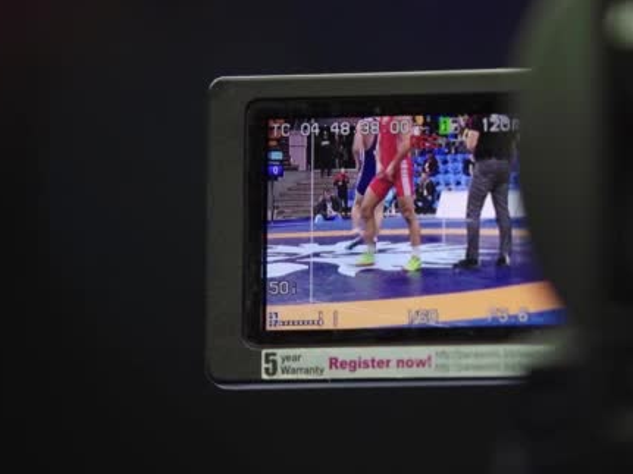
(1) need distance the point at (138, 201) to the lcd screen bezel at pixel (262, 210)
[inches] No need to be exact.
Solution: roughly 1 inch
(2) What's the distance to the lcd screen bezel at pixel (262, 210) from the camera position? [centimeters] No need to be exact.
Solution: roughly 39 centimeters
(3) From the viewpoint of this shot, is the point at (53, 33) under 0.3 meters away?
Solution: nope
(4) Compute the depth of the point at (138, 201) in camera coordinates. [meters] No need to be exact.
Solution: roughly 0.40 meters
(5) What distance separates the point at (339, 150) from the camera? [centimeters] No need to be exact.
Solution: roughly 39 centimeters
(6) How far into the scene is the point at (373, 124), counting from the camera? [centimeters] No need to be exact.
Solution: roughly 39 centimeters
